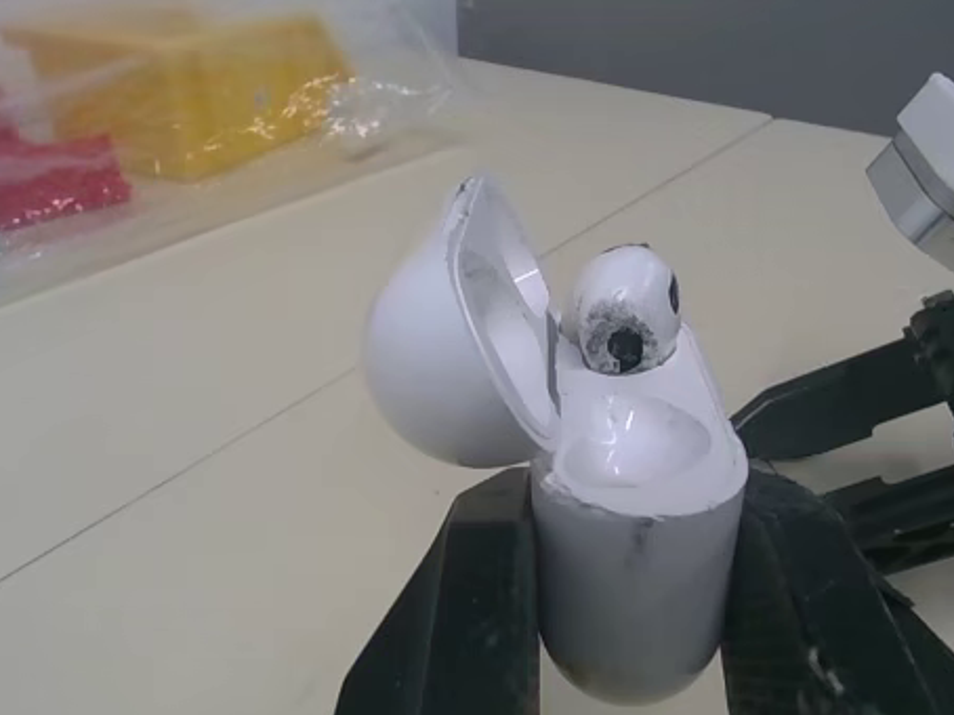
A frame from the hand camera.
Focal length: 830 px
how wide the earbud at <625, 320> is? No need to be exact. Approximately 1 cm.
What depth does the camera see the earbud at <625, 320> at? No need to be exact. The depth is 8 cm.
